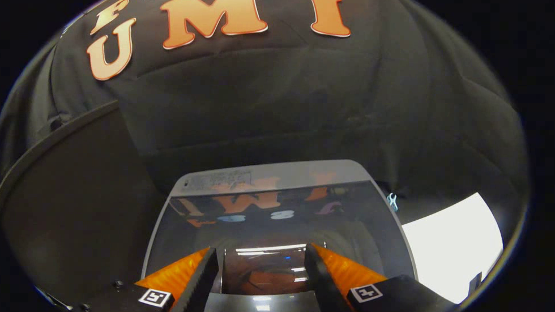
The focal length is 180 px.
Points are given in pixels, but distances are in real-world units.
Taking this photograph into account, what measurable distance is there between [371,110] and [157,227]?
35.67 inches

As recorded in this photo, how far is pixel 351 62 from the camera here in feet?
2.000

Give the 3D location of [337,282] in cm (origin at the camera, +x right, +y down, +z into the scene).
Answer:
(3.9, 8.4, 7.8)

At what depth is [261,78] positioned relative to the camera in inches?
24.26

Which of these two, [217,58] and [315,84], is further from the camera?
[315,84]

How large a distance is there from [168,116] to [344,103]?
2.396 ft

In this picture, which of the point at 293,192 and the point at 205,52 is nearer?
the point at 293,192

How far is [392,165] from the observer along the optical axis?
0.934 meters

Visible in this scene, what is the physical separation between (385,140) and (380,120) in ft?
0.462

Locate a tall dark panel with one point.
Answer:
(73, 205)

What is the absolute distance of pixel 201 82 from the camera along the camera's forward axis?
588 millimetres

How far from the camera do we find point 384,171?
95.5 cm

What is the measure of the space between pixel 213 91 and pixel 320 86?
40.9 centimetres

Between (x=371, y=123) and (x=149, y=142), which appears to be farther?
(x=371, y=123)

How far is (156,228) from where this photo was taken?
0.235 metres

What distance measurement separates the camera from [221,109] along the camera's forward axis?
2.159ft

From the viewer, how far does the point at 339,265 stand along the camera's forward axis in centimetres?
10.0

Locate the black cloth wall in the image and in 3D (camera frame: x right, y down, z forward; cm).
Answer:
(289, 109), at (4.8, -21.3, 69.8)

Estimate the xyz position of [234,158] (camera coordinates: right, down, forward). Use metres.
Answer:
(-0.188, 0.012, 0.782)
